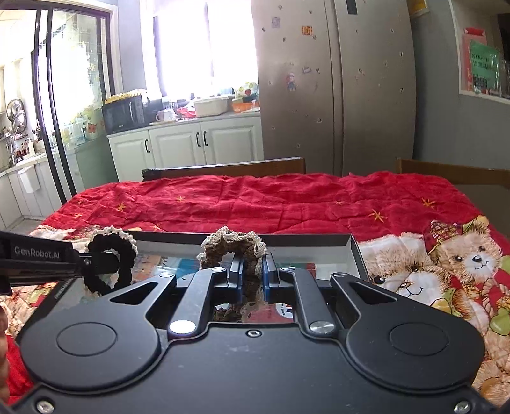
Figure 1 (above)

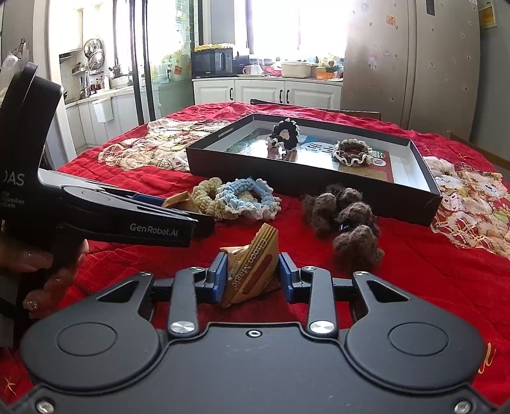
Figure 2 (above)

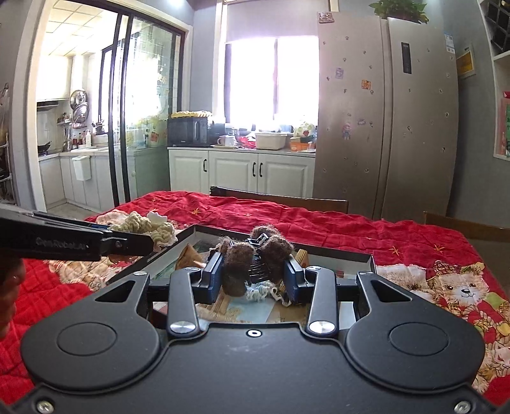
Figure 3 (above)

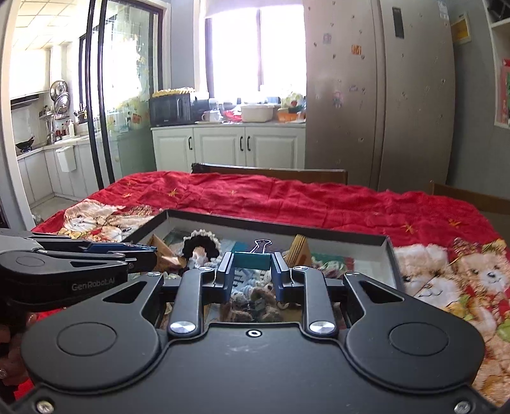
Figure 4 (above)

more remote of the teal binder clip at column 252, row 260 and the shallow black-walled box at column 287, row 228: The shallow black-walled box
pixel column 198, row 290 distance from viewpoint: 7.7 cm
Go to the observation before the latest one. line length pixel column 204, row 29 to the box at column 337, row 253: 264.4 cm
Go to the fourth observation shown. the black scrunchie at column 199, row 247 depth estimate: 26.8 cm
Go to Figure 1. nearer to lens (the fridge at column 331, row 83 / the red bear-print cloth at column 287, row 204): The red bear-print cloth
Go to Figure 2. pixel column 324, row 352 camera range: 4.6 cm
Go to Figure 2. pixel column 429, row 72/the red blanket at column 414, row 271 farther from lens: Pixel column 429, row 72
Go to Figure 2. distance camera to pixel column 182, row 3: 168.1 cm
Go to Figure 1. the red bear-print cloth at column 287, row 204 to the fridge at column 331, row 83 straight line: 98.9 cm
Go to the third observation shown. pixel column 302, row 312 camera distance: 26.6 cm
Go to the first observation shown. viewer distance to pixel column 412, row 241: 25.5 cm
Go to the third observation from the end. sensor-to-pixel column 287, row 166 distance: 25.6 cm
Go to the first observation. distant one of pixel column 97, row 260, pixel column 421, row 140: Pixel column 421, row 140
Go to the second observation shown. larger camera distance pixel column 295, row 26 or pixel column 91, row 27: Pixel column 91, row 27
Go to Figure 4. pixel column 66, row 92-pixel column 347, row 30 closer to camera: Pixel column 347, row 30
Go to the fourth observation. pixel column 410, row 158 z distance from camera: 111.8 cm
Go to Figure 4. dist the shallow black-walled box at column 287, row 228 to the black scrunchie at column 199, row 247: 11.2 cm
